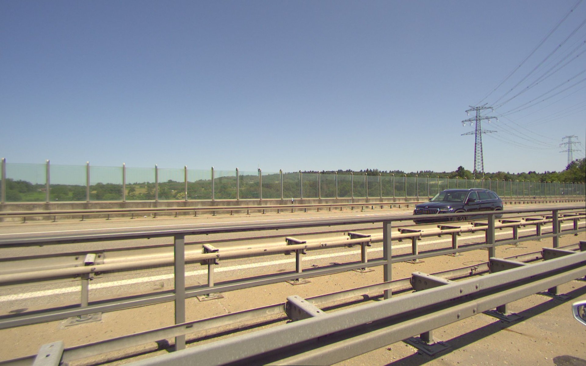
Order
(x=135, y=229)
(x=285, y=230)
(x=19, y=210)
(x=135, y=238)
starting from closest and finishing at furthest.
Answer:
(x=135, y=238) < (x=285, y=230) < (x=135, y=229) < (x=19, y=210)

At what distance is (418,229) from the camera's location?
589 cm

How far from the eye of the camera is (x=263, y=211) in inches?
943

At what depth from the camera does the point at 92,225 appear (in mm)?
15183

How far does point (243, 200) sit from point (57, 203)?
11938 millimetres

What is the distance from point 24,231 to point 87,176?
7474 millimetres

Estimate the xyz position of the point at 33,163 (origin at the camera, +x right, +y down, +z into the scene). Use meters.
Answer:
(-15.56, -1.28, 17.87)

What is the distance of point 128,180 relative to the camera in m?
20.4

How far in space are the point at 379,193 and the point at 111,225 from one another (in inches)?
993

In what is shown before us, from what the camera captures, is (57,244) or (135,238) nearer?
(57,244)

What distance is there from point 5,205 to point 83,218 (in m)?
3.98

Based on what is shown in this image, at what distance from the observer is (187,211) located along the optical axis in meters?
22.2

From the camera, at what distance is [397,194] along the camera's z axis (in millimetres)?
33800

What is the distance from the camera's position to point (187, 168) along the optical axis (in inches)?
877

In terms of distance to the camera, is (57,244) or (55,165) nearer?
(57,244)

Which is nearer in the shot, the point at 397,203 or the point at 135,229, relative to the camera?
the point at 135,229

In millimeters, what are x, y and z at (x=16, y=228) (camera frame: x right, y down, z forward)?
(-12714, 1920, 13716)

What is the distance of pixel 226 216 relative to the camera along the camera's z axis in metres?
20.7

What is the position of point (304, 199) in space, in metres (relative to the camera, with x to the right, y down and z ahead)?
(0.83, 1.21, 27.32)

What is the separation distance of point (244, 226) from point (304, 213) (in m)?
9.67

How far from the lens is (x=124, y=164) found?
797 inches

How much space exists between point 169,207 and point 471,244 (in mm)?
18406

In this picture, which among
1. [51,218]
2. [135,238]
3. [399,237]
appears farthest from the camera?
[51,218]
